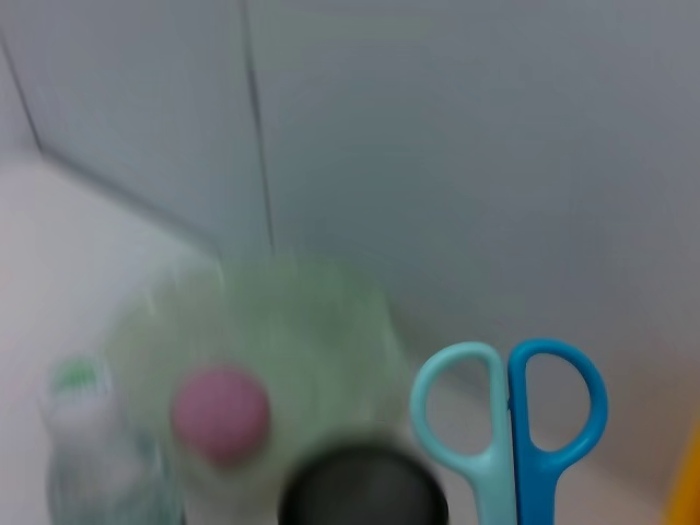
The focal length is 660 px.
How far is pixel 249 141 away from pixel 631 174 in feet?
0.985

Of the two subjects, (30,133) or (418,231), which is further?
(30,133)

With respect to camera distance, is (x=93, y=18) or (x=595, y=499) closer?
(x=595, y=499)

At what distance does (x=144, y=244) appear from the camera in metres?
0.634

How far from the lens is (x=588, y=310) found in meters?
0.417

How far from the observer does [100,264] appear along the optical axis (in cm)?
61.2

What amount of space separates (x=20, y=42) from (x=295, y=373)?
1.539 ft

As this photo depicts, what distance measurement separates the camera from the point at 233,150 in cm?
55.6

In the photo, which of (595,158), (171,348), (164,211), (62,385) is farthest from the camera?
(164,211)

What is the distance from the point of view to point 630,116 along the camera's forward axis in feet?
1.102

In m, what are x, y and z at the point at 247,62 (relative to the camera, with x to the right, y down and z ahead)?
(-0.080, -0.148, 0.488)

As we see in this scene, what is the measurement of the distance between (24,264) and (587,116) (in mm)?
507

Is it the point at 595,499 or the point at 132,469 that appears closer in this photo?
the point at 132,469

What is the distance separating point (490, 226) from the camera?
0.428 m

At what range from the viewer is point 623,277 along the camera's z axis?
0.389 metres

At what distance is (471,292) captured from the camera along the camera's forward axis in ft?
1.540

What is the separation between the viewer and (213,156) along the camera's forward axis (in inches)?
22.83

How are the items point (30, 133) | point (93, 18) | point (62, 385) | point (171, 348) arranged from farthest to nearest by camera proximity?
point (30, 133), point (93, 18), point (171, 348), point (62, 385)

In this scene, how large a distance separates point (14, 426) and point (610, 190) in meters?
0.430

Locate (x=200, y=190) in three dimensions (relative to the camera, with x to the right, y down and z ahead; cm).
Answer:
(-14.7, -6.9, 62.2)

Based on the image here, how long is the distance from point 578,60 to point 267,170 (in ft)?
0.910

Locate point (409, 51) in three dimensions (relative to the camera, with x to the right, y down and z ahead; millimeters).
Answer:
(31, -126, 395)

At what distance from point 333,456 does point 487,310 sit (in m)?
0.179
